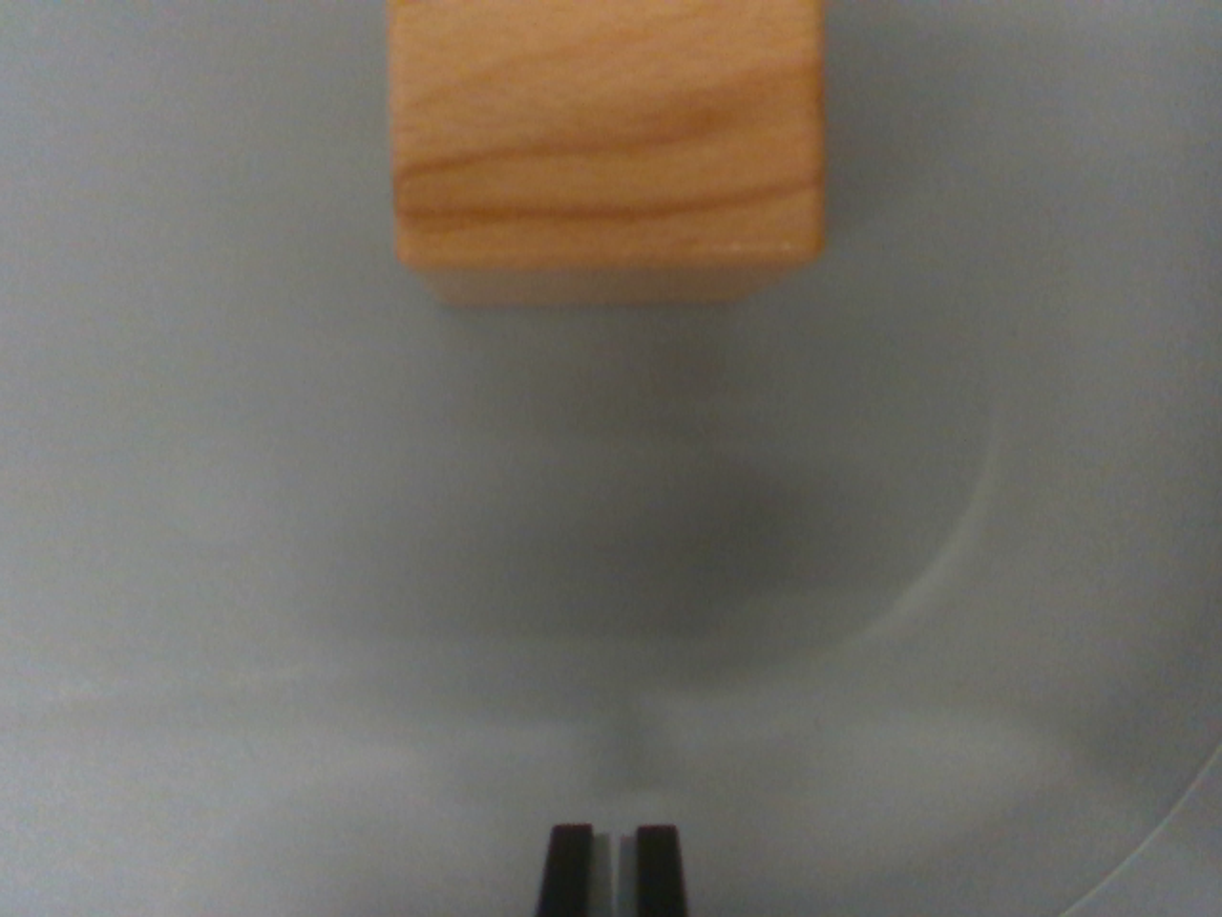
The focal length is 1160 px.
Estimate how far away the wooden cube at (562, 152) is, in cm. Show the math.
Real span ≈ 4.4 cm
Edges: (392, 152), (825, 152)
Span in the image = 825 - 392 = 433 px
Distance = focal length · real span / span in the image = 1160 · 4.4 / 433 = 11.8 cm
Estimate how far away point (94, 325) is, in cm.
15.6
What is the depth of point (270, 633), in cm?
16.2
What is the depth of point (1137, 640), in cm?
17.3
